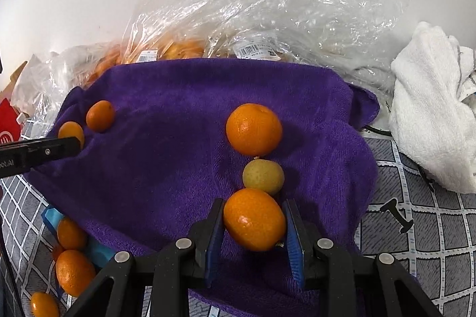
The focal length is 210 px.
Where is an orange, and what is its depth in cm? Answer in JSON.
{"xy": [254, 219], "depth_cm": 9.6}
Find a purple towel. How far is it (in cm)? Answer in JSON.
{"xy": [141, 180], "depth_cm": 15.9}
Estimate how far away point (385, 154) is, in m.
0.16
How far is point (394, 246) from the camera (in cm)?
10.8
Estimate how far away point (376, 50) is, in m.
0.23
